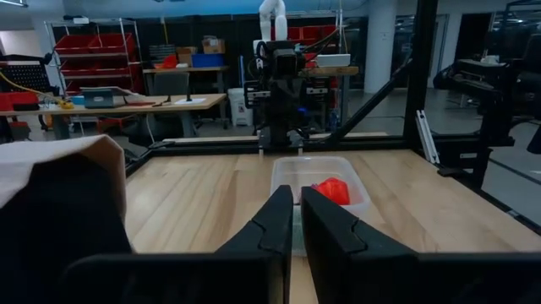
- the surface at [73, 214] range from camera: 0.130 meters.
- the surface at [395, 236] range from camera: 0.402 meters.
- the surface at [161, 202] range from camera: 0.523 meters.
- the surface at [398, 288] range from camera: 0.039 meters.
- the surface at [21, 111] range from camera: 2.129 meters.
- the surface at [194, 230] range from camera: 0.434 meters.
